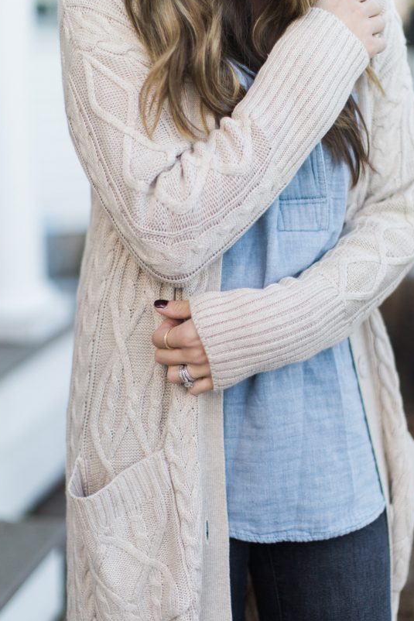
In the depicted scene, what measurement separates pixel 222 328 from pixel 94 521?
0.34 m

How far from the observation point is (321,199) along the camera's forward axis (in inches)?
52.3

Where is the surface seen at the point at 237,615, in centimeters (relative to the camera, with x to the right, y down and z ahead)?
(5, 49, 140)

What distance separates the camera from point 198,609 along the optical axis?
1.29m

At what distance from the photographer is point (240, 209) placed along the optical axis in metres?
1.19

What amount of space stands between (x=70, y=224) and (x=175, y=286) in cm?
495

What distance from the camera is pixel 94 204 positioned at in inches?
54.1

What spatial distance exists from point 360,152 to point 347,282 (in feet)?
0.75

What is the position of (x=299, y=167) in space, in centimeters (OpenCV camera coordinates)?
(14, -21, 128)

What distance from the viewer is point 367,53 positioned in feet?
4.17

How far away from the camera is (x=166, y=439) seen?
1270 mm

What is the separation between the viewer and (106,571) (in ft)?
4.20

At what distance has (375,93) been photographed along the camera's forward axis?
1402 millimetres

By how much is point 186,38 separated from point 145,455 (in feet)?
1.96

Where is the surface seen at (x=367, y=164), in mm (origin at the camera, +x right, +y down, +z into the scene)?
(255, -232, 1399)

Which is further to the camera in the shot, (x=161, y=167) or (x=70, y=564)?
(x=70, y=564)

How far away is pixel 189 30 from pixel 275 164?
9.1 inches

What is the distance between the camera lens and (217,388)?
124 cm

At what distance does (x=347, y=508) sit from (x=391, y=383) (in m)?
0.25
